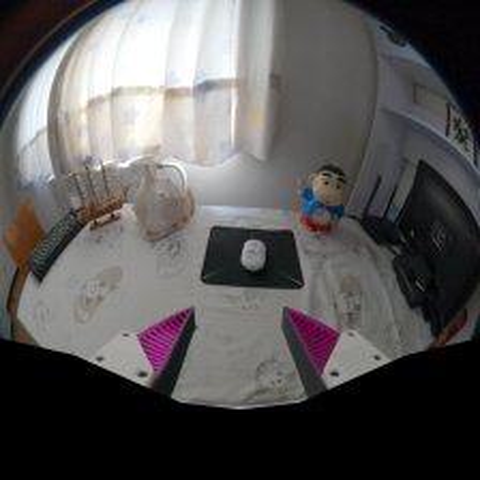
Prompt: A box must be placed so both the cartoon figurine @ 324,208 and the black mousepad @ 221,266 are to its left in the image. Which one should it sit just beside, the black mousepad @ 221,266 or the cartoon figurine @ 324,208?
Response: the cartoon figurine

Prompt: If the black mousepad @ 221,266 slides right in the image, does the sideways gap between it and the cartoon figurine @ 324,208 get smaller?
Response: yes

